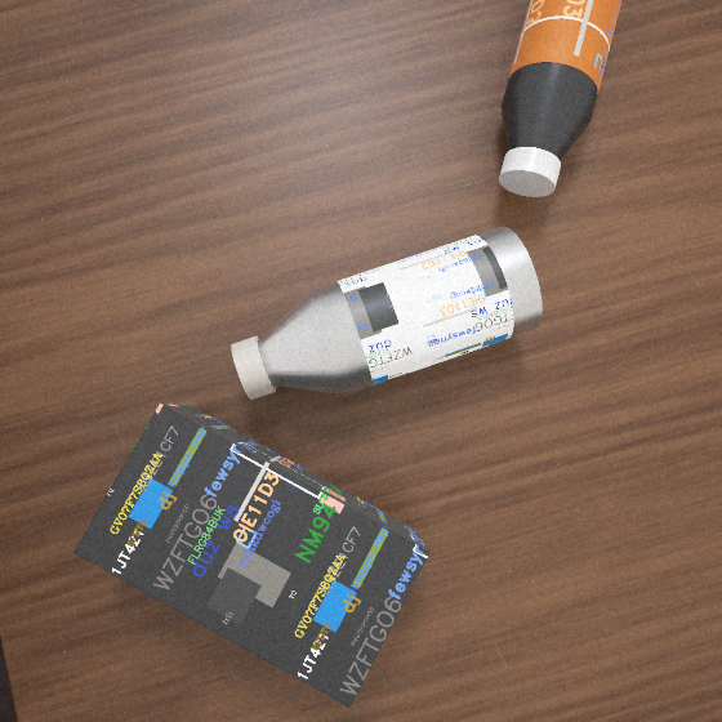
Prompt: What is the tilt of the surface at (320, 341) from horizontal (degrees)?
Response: 26°

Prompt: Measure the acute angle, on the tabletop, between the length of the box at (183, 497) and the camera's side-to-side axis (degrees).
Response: 29°

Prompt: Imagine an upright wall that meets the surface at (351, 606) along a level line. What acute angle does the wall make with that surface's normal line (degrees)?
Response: 0°

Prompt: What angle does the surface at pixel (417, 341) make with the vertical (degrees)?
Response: 55°

